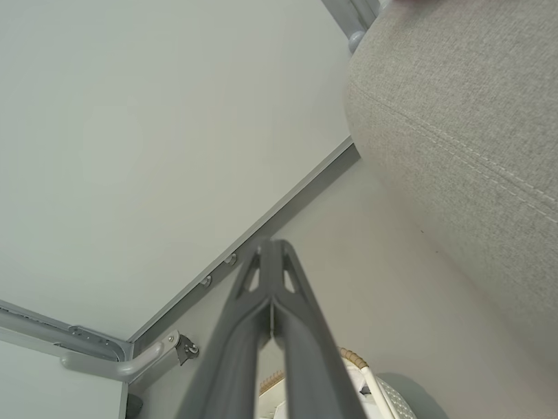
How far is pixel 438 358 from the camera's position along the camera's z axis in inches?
19.75

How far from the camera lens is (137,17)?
0.60 meters

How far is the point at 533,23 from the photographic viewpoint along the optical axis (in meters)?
0.23

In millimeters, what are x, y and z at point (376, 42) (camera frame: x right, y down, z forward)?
(100, -172, 374)

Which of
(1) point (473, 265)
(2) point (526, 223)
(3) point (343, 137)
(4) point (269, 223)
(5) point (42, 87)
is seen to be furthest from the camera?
(4) point (269, 223)

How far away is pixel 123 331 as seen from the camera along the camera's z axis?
3.218ft

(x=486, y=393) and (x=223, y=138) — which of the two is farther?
(x=223, y=138)

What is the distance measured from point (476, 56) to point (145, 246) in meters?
0.79

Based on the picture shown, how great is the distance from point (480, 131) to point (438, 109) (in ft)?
0.15

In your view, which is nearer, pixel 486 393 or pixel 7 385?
pixel 486 393

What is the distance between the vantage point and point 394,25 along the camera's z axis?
35.4cm

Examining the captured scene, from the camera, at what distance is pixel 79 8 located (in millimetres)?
566

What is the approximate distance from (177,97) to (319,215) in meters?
0.43

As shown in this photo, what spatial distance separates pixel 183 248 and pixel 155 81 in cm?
40.6

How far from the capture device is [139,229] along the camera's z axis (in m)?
0.81

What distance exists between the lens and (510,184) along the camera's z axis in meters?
0.20

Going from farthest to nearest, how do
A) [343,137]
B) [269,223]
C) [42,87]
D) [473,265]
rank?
[269,223], [343,137], [42,87], [473,265]

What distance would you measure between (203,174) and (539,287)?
2.227 ft

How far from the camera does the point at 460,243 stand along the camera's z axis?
0.27 meters

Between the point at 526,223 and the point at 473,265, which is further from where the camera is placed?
the point at 473,265

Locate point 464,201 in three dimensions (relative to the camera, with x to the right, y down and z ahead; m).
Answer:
(0.128, -0.005, 0.243)

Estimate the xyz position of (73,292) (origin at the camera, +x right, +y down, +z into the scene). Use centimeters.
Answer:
(-55.6, 22.0, 86.0)

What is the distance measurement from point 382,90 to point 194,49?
0.44 meters
